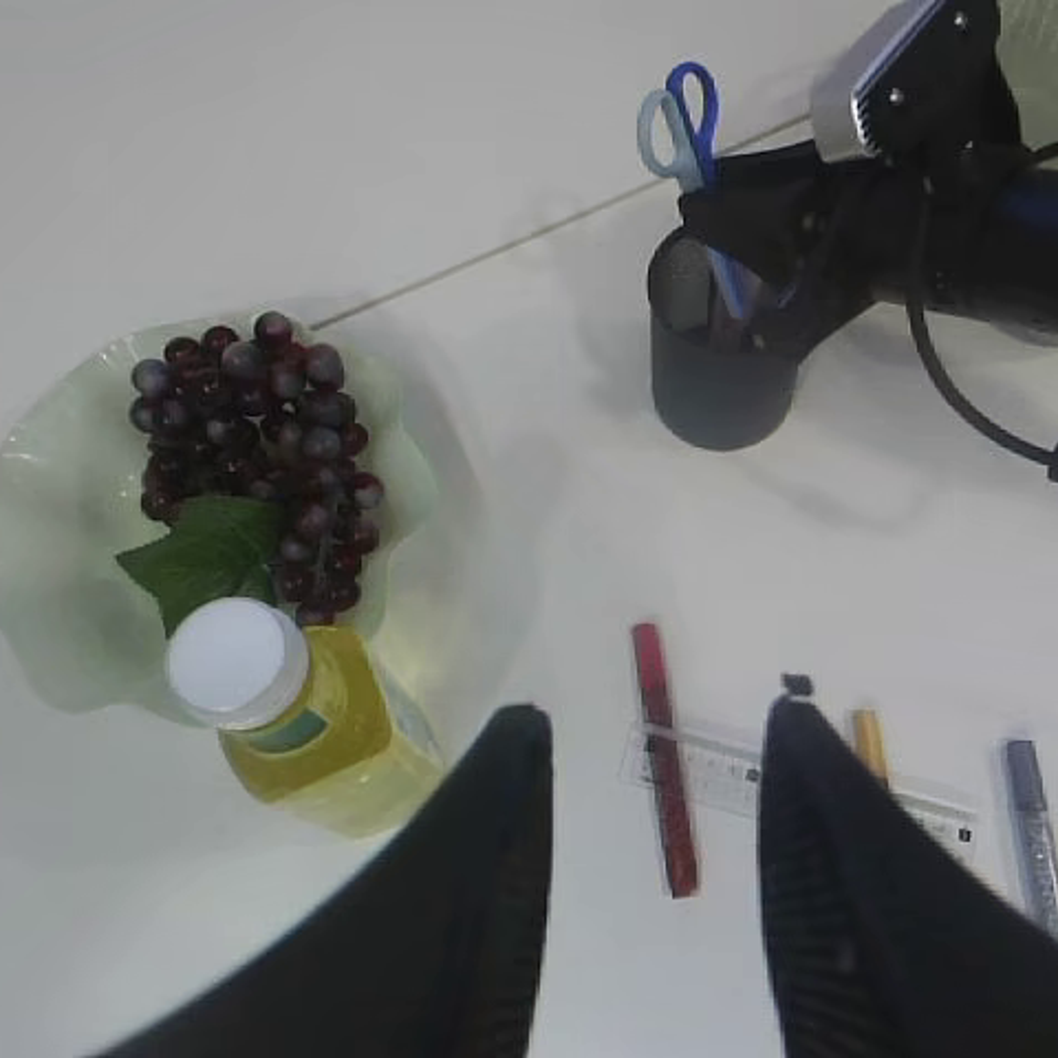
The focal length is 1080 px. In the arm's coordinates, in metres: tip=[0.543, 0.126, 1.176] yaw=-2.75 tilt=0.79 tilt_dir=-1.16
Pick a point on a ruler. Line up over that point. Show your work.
Ruler: pixel (721, 772)
Going straight down, the gripper lands at: (659, 931)
Offset right in the image ≈ 0.030 m
Offset up in the image ≈ 0.071 m
Image right, in the arm's axes = (cos(yaw), sin(yaw)) = (cos(-2.75), sin(-2.75)) = (-0.924, -0.382)
Image up, in the arm's axes = (-sin(yaw), cos(yaw)) = (0.382, -0.924)
Move = offset right × image right + offset up × image up = 0.030 × (-0.924, -0.382) + 0.071 × (0.382, -0.924) = (-0.001, -0.077) m
Goal = tip + move = (0.543, 0.126) + (-0.001, -0.077) = (0.542, 0.049) m
Distance to move = √((-0.001)² + (-0.077)²) = 0.077 m
Lined up already (within 0.02 m)? 0.077 ≥ 0.02, so no
